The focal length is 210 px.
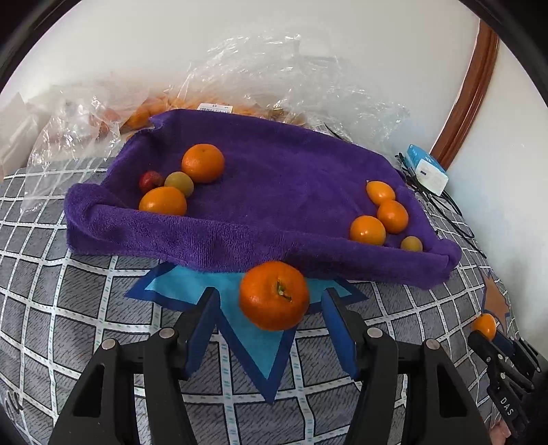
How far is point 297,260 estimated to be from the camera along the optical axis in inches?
5.47

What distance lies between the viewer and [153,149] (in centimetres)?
17.9

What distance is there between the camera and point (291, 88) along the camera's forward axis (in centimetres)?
30.7

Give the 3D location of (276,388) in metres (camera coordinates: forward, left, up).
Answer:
(0.101, -0.003, -0.088)

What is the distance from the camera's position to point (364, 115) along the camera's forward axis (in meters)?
0.328

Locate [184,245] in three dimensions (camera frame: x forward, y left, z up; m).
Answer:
(0.123, 0.054, -0.004)

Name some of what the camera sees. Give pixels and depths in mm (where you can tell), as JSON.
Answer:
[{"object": "blue star", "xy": [247, 342], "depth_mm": 116}, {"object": "purple towel", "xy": [274, 192], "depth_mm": 204}, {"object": "checked cloth", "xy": [69, 308]}]

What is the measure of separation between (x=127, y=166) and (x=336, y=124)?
0.306 m

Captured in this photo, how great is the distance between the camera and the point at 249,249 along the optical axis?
0.129m

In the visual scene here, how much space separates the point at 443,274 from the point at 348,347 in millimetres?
198

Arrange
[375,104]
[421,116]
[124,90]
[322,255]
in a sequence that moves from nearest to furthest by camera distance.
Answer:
[322,255] < [124,90] < [375,104] < [421,116]

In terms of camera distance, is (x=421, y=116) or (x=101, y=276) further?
(x=421, y=116)

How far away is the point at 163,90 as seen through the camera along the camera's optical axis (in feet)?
0.863

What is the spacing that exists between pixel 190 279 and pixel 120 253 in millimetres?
59

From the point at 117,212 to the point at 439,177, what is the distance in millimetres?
543

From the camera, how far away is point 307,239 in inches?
5.20

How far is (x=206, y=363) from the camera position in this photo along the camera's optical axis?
0.101 meters

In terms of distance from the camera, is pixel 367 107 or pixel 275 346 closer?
pixel 275 346
